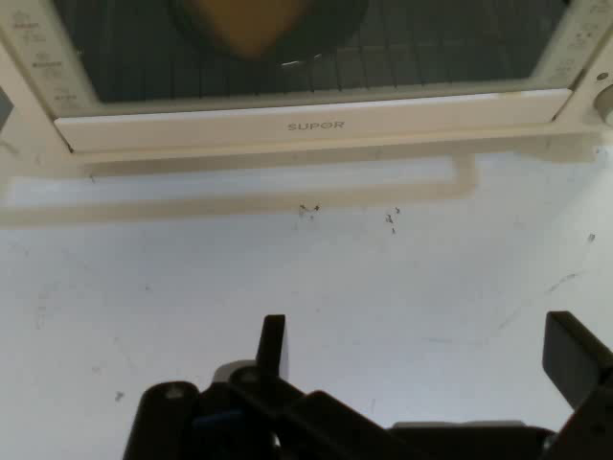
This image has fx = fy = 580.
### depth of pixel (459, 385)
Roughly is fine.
I'd say 41 cm.

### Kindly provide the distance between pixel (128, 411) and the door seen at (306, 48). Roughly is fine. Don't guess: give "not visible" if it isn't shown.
That's roughly 28 cm.

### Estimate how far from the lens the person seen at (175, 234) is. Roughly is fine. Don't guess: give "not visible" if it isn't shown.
not visible

